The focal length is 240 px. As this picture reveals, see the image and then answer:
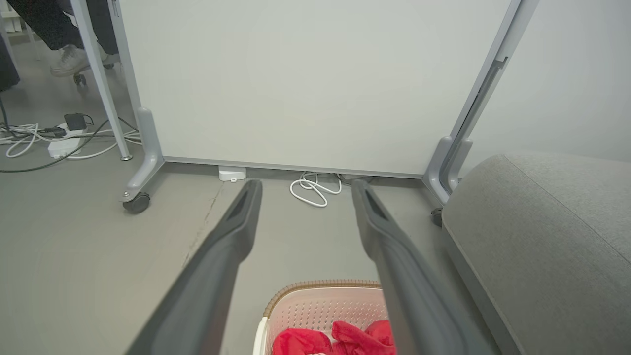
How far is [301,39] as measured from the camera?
612mm

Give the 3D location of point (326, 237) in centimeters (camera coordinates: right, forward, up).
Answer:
(3.1, 69.2, -19.6)

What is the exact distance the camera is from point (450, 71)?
0.678 meters

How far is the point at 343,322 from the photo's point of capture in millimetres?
435

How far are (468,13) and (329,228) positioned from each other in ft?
2.230

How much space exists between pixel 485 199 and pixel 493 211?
34mm

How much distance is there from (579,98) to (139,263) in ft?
4.404

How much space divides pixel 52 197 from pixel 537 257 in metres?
1.176

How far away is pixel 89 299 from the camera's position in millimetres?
472

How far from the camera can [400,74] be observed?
67.7 centimetres

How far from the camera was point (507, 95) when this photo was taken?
2.368ft

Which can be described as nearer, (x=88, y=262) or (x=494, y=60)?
(x=88, y=262)

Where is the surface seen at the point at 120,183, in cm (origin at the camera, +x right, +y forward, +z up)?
(-63.2, 76.1, -4.6)

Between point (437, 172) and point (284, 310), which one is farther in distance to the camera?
point (437, 172)

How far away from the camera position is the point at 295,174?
91.6 cm

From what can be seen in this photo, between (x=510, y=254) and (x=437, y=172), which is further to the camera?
(x=437, y=172)

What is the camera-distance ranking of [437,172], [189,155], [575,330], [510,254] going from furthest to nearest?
[437,172]
[189,155]
[510,254]
[575,330]

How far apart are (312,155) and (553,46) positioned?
0.756 metres

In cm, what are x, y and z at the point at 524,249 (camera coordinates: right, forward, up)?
(35.7, 40.0, -13.7)

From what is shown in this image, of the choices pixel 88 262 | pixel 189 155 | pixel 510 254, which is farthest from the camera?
pixel 189 155

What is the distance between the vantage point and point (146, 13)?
55.8cm

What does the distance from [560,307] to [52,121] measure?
177.9 cm

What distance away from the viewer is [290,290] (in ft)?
1.278
